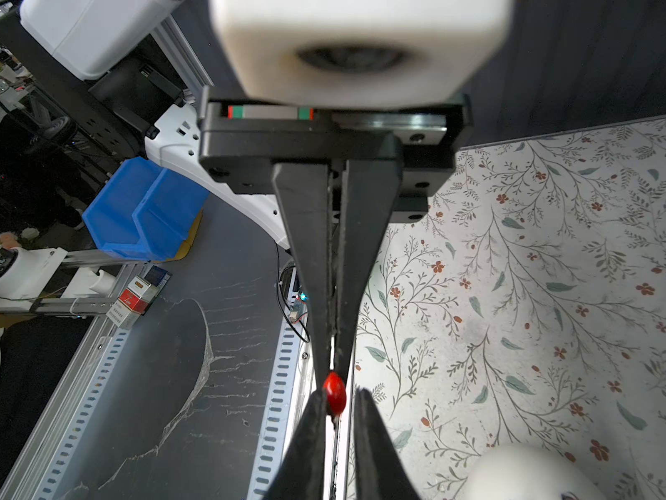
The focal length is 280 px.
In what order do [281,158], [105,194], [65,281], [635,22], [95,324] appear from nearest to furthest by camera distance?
[281,158] → [635,22] → [105,194] → [95,324] → [65,281]

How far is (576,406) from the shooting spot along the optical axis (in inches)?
12.20

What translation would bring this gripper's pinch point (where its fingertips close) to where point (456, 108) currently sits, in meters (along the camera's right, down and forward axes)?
(0.040, -0.096, 0.001)

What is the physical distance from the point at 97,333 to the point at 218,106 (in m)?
0.72

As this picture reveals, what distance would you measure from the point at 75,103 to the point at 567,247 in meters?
0.60

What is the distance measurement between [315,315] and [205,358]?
47.4 cm

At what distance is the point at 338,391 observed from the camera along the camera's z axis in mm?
96

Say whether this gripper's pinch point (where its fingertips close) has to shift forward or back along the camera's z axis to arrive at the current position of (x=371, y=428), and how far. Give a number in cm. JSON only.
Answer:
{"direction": "back", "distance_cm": 2.1}

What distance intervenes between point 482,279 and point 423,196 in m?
0.34

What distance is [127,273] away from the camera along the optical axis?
0.68 meters

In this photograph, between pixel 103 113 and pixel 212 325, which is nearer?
pixel 103 113

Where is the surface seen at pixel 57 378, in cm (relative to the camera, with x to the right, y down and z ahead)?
(-56.0, 24.5, 59.5)

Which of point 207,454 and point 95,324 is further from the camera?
point 95,324

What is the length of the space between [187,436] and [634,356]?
0.60 m

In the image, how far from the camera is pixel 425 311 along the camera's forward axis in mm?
416

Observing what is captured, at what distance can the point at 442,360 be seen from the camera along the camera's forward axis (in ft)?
1.24

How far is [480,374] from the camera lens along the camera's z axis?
35.4 centimetres

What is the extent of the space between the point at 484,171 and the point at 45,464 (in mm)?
895

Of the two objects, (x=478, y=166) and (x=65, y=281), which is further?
(x=65, y=281)

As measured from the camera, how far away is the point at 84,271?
0.73 m

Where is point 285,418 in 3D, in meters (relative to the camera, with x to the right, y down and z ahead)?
(-0.066, 0.223, 0.404)

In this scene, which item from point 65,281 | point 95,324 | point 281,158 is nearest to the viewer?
point 281,158

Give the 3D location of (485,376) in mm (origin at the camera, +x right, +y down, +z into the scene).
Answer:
(194, 150, 351)

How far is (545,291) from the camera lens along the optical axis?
377mm

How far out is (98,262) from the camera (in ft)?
2.35

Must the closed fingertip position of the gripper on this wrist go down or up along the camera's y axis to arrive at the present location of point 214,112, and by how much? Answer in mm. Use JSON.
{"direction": "up", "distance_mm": 94}

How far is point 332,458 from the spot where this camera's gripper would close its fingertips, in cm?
32.4
